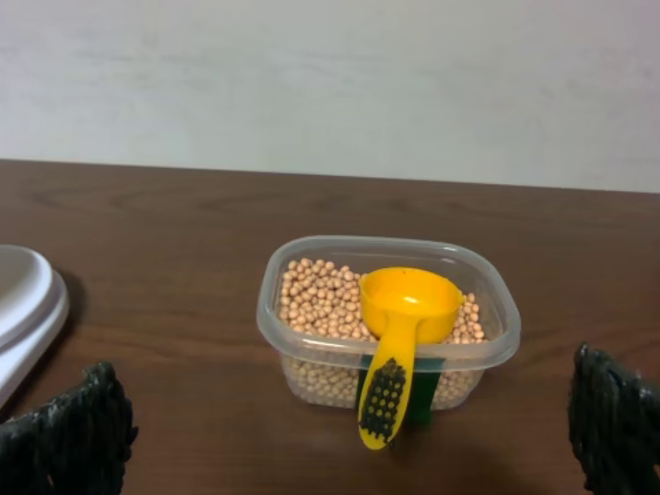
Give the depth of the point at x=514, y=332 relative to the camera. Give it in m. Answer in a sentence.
Looking through the camera, the point at x=514, y=332 is about 0.261 m away.
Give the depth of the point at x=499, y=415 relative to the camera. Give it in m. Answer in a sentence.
Looking through the camera, the point at x=499, y=415 is about 0.297 m away.
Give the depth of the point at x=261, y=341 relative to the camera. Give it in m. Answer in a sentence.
Looking through the camera, the point at x=261, y=341 is about 0.343 m away.
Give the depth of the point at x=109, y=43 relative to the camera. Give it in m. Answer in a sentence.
Looking through the camera, the point at x=109, y=43 is about 0.521 m away.
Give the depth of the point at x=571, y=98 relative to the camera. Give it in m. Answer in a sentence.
Looking through the camera, the point at x=571, y=98 is about 0.561 m away.
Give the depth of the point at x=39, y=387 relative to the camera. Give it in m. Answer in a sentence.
Looking through the camera, the point at x=39, y=387 is about 0.296 m away.
